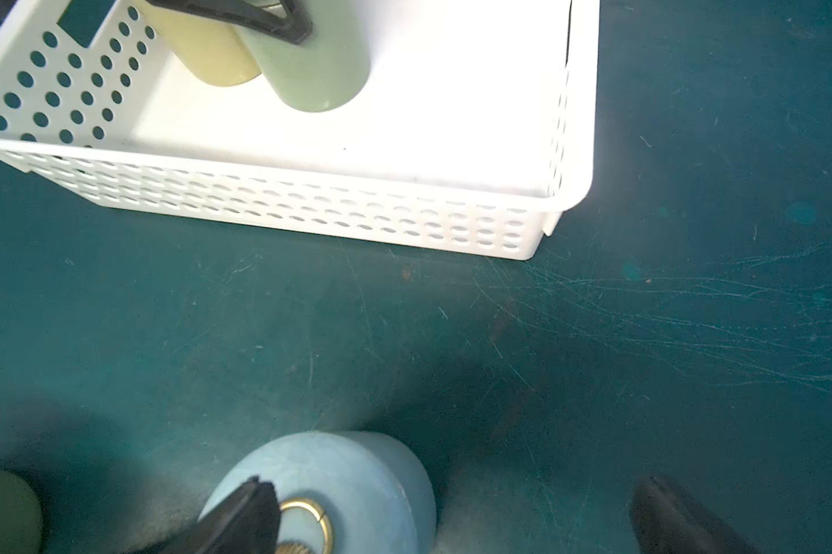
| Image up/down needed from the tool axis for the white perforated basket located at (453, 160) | up |
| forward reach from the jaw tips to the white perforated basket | 23 cm |
